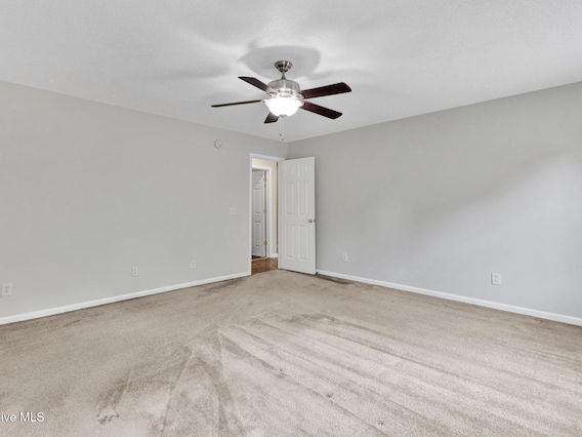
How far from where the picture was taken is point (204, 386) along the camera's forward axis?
194cm

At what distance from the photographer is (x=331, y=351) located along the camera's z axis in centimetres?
248

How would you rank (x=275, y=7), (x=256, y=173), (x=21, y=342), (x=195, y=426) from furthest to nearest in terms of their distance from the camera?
(x=256, y=173), (x=21, y=342), (x=275, y=7), (x=195, y=426)

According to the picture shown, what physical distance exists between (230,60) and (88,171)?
2.24 metres

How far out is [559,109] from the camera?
3.31m

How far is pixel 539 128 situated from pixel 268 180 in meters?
4.96

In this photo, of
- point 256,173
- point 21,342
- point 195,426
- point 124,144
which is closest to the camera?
point 195,426

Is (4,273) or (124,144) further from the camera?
(124,144)

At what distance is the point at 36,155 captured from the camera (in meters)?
3.11

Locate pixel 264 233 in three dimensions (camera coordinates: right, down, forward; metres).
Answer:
(-0.65, 0.36, 7.24)

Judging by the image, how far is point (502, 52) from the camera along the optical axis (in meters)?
2.60

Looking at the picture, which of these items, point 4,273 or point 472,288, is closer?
point 4,273

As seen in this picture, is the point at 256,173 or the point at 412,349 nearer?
the point at 412,349

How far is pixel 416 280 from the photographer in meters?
4.32

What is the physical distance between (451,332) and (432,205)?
181cm

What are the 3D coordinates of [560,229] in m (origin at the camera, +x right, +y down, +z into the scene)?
(2.87, 0.11, 3.30)

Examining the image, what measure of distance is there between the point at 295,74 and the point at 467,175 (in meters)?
2.56

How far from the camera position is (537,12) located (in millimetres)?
2079

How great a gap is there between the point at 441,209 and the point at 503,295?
1239 millimetres

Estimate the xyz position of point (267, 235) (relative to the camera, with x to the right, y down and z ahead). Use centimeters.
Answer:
(-57, 41, 718)

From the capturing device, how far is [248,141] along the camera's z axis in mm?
5222

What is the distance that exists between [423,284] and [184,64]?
13.1 feet

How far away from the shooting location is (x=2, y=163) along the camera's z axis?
291cm
